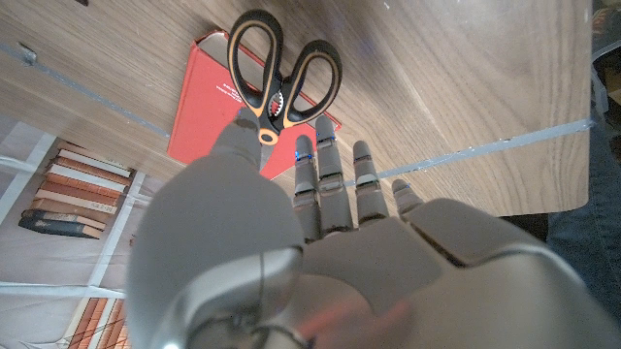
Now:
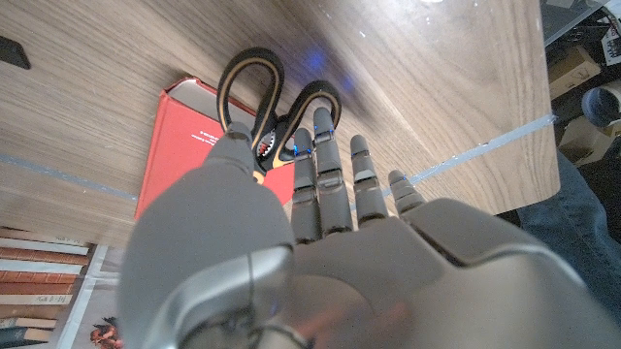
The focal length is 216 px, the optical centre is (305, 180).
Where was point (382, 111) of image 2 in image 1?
[400, 89]
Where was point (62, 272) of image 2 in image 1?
[110, 188]
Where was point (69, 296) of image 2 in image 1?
[114, 207]
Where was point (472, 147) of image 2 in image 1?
[491, 141]
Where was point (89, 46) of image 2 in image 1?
out of view
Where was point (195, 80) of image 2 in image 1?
[223, 34]
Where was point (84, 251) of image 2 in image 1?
[127, 174]
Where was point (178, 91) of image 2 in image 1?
[206, 43]
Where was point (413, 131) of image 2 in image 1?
[430, 114]
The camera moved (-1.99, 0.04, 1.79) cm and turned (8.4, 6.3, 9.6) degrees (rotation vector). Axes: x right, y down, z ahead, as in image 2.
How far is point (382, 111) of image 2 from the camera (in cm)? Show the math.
Same point in image 1: (400, 89)
Lens distortion: small, but non-square pixels can throw off triangulation
Depth ≈ 21.7 cm
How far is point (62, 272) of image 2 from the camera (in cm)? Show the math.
Same point in image 1: (110, 188)
Lens distortion: small, but non-square pixels can throw off triangulation
Depth ≈ 42.4 cm
